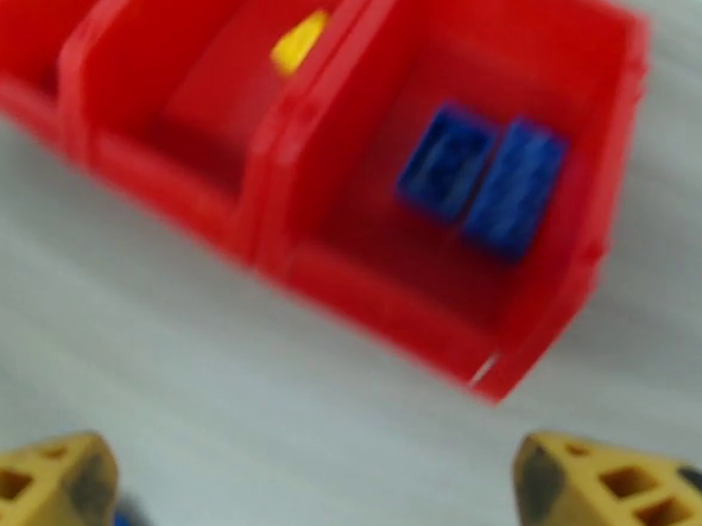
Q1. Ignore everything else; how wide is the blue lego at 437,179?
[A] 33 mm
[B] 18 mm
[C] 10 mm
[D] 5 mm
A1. A

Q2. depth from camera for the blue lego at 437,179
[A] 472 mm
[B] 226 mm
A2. B

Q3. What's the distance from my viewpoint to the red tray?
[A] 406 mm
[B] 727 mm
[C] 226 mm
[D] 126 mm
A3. C

